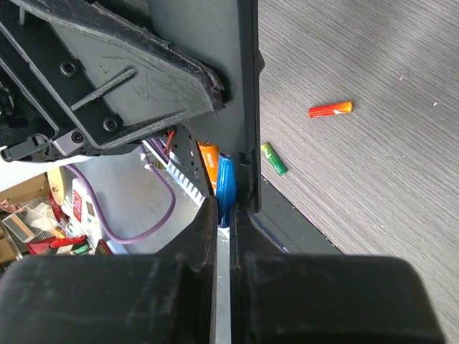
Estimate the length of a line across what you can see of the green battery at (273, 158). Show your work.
Physical size ≈ 4.1 cm
Opposite edges: (263, 145), (284, 173)
Size in pixels = √((284 − 263)² + (173 − 145)²) = 35 px
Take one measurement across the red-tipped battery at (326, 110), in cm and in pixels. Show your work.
Physical size ≈ 4.2 cm
Opposite edges: (309, 113), (352, 106)
Size in pixels = √((352 − 309)² + (113 − 106)²) = 44 px
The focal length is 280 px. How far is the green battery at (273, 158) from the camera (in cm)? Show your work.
Distance from the camera = focal length × physical size ÷ size in pixels = 280 × 4.1 ÷ 35 = 32.8 cm
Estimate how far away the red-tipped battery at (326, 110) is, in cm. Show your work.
Distance from the camera = focal length × physical size ÷ size in pixels = 280 × 4.2 ÷ 44 = 26.7 cm
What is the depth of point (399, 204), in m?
0.267
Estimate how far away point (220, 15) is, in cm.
7.6
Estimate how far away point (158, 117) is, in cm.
11.5
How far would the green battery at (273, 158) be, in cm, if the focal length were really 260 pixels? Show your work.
Distance from the camera = focal length × physical size ÷ size in pixels = 260 × 4.1 ÷ 35 = 30.5 cm
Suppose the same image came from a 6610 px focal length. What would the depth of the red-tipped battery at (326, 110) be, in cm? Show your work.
Distance from the camera = focal length × physical size ÷ size in pixels = 6610 × 4.2 ÷ 44 = 631.0 cm
